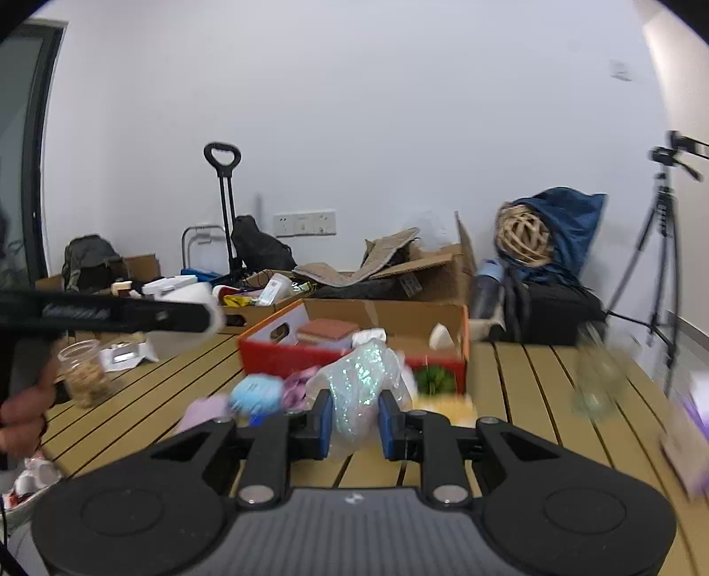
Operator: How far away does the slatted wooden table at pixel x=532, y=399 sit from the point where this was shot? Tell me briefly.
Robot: The camera is 39.1 centimeters from the slatted wooden table at pixel x=532, y=399.
